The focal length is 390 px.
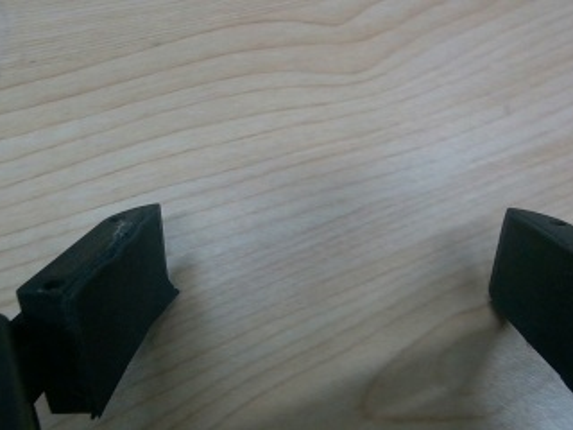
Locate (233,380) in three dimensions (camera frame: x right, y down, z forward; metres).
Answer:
(-0.012, 0.039, 0.091)

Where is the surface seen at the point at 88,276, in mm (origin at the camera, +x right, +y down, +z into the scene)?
(-32, 10, 64)

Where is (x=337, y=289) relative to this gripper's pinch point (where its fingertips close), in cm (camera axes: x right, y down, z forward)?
(0.1, 1.2, -1.3)

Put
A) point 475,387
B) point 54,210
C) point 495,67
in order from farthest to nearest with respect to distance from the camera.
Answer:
point 495,67, point 54,210, point 475,387

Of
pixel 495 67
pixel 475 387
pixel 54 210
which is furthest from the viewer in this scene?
pixel 495 67

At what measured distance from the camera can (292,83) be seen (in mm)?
131

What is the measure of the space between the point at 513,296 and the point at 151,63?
13.0 cm

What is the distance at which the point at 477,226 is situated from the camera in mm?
107

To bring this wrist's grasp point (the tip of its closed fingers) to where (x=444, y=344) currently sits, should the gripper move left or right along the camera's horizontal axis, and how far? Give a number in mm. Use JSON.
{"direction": "right", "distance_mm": 27}

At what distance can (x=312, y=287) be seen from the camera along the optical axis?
0.10 metres

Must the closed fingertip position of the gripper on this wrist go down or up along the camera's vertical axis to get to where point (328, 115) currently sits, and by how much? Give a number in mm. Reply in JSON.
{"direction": "up", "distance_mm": 39}

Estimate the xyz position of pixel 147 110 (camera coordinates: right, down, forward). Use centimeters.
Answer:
(-4.5, -3.4, 12.7)

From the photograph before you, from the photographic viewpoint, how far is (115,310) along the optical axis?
7.1cm

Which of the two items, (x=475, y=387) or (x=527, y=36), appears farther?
(x=527, y=36)

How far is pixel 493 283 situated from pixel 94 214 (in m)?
0.11

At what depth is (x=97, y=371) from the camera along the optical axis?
66 mm

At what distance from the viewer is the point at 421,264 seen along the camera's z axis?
0.337 ft

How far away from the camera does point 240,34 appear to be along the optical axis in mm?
141

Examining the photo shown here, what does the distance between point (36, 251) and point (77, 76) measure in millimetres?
64

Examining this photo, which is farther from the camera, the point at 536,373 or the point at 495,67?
the point at 495,67

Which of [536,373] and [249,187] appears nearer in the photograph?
[536,373]

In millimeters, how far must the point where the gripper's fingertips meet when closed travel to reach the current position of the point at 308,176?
20

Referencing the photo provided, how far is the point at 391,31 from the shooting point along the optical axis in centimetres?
14.1

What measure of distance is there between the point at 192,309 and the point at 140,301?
2.1 centimetres

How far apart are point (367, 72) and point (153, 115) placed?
2.88 inches

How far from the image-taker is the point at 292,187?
11.3 cm

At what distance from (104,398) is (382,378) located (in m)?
0.06
